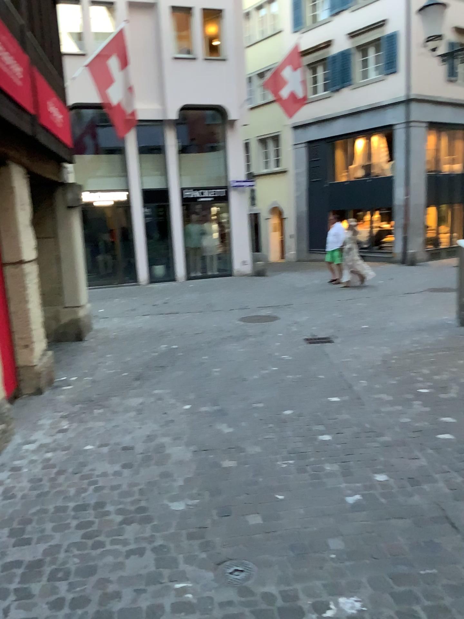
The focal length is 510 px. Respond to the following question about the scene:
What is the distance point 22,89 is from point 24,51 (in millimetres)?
406

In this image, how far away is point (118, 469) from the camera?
10.5ft

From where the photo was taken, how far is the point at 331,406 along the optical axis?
4246 mm

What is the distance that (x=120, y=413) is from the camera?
4.24 metres

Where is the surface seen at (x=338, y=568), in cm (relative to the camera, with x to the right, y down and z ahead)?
(46, 113, 219)

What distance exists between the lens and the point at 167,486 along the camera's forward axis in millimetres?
2963

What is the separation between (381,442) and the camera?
3.49 metres

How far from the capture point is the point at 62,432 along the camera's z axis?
3867mm

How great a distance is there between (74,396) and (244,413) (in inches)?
65.4

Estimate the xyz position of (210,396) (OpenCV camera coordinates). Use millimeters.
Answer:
(-186, 840, 4590)

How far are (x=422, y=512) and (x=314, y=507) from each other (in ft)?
1.79

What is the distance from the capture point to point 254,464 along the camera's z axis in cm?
322

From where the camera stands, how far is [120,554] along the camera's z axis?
7.65ft

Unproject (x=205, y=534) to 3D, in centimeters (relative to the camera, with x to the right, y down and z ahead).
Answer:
(-12, 112, 247)

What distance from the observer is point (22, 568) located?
7.34 feet

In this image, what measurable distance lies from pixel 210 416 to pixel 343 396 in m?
1.20

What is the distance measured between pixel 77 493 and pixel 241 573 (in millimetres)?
1174
